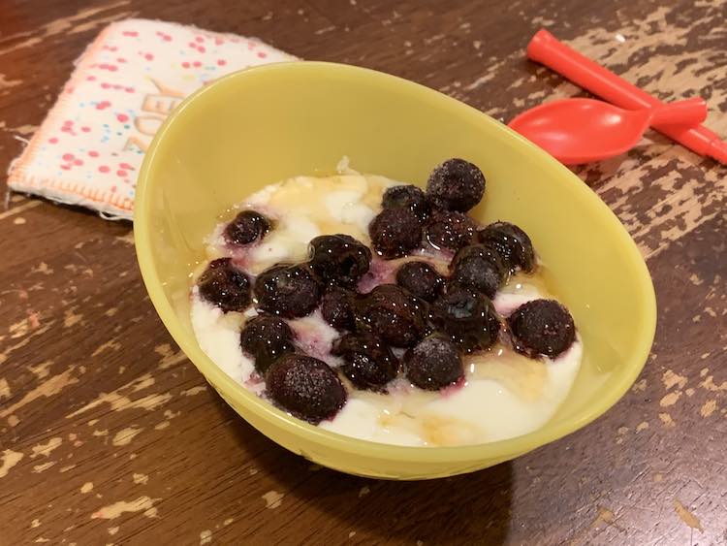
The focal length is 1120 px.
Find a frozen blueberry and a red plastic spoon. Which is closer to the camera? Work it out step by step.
Frozen blueberry: pixel (305, 387), depth ≈ 23.0 cm
Red plastic spoon: pixel (598, 126), depth ≈ 33.2 cm
Comparison: 23.0 < 33.2
Answer: frozen blueberry
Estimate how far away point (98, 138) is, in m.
0.313
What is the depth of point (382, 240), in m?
0.276
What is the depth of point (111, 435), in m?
0.254
